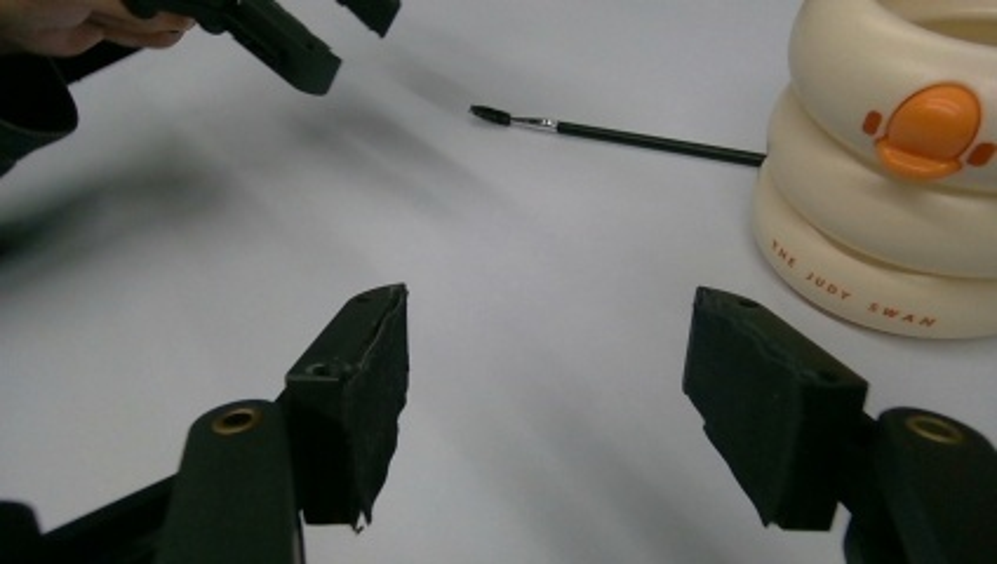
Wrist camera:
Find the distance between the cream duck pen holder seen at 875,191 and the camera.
141 mm
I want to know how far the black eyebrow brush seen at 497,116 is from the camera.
293 mm
